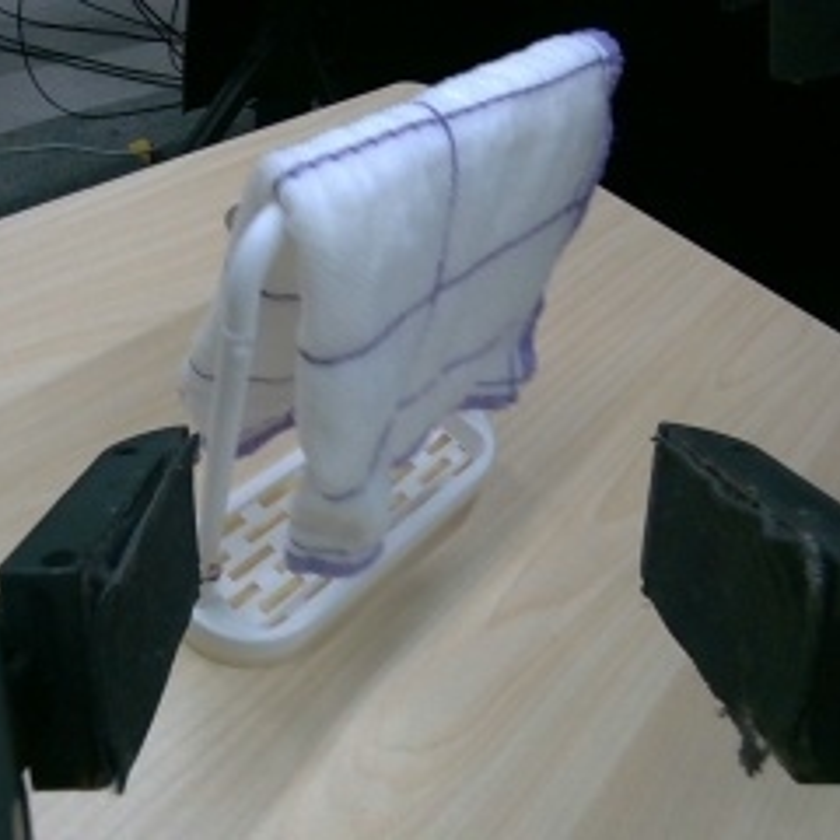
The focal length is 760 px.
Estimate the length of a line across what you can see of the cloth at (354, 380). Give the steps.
Physical span ≈ 14.5 cm
Edge pixels: (291, 568), (458, 74)
Span in pixels = √((458 − 291)² + (568 − 74)²) = 521 px
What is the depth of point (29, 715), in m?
0.068
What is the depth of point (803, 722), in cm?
7.0
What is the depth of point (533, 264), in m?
0.247
